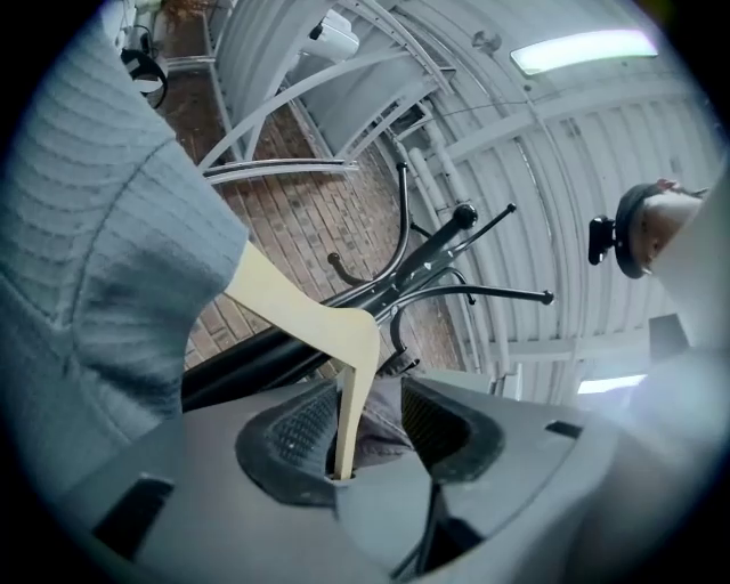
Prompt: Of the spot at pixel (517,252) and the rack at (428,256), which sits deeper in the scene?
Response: The spot at pixel (517,252) sits farther back.

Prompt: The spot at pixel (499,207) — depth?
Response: It's about 1.105 m away.

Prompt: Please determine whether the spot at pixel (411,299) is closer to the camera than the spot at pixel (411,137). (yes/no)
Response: yes

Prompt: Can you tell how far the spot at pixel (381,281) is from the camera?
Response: It's 0.208 m away.

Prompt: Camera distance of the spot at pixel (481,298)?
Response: Depth: 1.390 m.

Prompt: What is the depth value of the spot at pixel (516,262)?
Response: 1.200 m or so.

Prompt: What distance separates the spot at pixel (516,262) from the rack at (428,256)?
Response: 1.630 m or so.

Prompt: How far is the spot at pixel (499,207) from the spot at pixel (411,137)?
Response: Estimated: 0.908 m.

